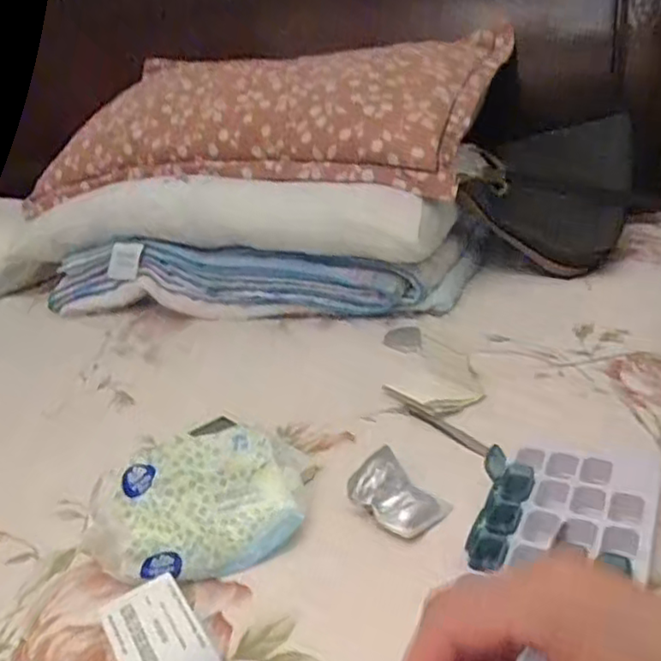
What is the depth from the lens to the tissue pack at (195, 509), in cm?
45.8
